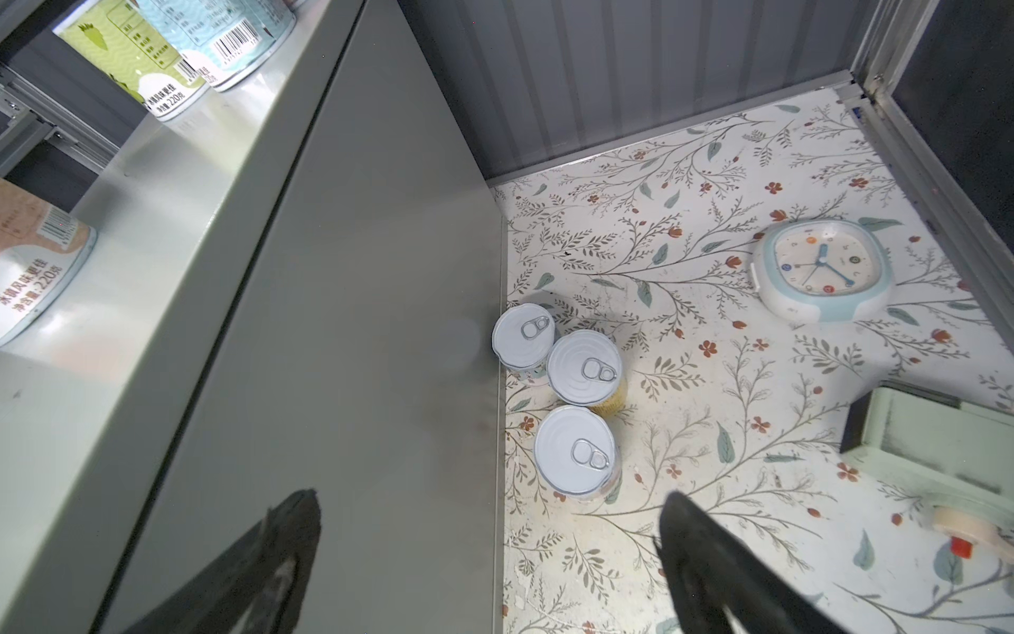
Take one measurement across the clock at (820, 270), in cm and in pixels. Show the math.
Actual size ≈ 10.1 cm
Opposite edges: (818, 219), (823, 321)
Size in pixels = √((823 − 818)² + (321 − 219)²) = 102 px
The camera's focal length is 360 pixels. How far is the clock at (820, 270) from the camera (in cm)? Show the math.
Distance = focal length × actual size / size in pixels = 360 × 10.1 / 102 = 35.6 cm
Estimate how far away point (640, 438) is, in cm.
36.3
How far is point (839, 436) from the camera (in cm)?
30.4
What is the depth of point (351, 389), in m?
0.208
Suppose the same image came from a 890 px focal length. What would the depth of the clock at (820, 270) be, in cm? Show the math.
Distance = focal length × actual size / size in pixels = 890 × 10.1 / 102 = 88.1 cm
